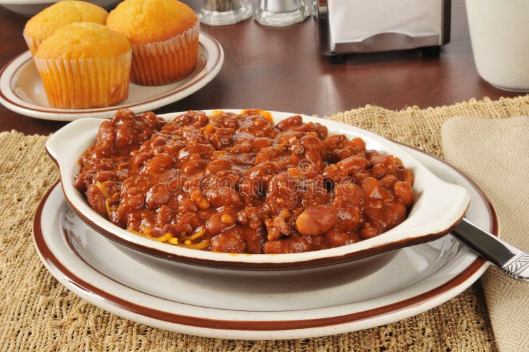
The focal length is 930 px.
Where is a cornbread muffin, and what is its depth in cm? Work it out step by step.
Pixel: (84, 66)
Endpoints: (36, 66), (129, 65)
Size in the image = √((129 − 36)² + (66 − 65)²) = 93 px
Real size ≈ 7.2 cm
Depth = focal length × real size ÷ size in the image = 930 × 7.2 ÷ 93 = 72.0 cm
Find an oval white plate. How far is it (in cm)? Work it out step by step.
Pixel: (254, 289)
Endpoints: (46, 266), (476, 279)
Size in the image = √((476 − 46)² + (279 − 266)²) = 430 px
Real size ≈ 22.0 cm
Depth = focal length × real size ÷ size in the image = 930 × 22.0 ÷ 430 = 47.6 cm
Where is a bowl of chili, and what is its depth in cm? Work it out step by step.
Pixel: (251, 188)
Endpoints: (59, 172), (466, 208)
Size in the image = √((466 − 59)² + (208 − 172)²) = 409 px
Real size ≈ 21.7 cm
Depth = focal length × real size ÷ size in the image = 930 × 21.7 ÷ 409 = 49.3 cm
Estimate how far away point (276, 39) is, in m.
0.92
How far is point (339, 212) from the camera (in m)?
0.48
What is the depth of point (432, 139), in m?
0.66
